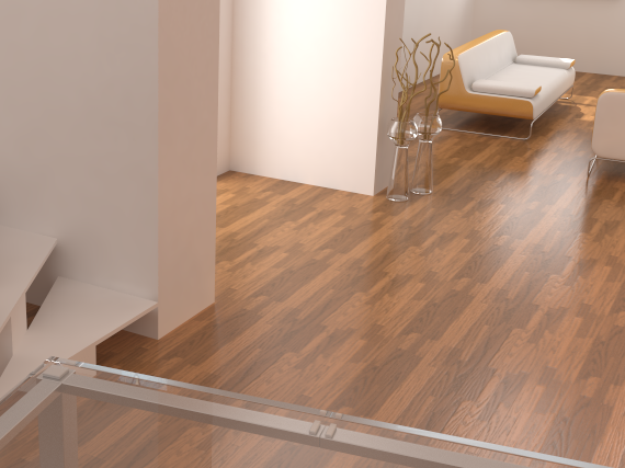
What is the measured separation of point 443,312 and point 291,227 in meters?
1.39

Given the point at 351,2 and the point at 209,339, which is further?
the point at 351,2

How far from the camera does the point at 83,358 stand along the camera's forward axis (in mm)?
3888

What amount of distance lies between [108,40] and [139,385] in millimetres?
2036

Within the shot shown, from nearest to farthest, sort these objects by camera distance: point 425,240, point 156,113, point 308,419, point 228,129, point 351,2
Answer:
1. point 308,419
2. point 156,113
3. point 425,240
4. point 351,2
5. point 228,129

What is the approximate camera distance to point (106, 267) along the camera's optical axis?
14.5 feet

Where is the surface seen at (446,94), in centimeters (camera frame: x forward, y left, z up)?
(845, -115, 120)

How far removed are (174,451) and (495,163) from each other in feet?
18.7

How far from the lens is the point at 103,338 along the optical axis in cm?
399

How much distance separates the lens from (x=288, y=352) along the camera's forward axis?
14.3 feet

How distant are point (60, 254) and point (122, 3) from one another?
126cm

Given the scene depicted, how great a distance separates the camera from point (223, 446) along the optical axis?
2234 mm

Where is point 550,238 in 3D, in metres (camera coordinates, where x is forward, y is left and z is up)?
(5.99, -1.42, -0.02)

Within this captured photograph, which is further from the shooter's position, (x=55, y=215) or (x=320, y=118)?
(x=320, y=118)

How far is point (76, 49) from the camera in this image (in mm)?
4139

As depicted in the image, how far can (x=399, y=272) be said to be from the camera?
534cm

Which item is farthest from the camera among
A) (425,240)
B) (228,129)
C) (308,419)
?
(228,129)

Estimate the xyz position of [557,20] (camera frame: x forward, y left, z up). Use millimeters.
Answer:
(11591, -2868, 2516)

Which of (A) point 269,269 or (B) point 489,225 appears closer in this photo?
(A) point 269,269

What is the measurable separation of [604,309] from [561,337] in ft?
1.49

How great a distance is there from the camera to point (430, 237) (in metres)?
5.90

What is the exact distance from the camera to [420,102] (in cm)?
963

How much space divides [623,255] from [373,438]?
3.84m
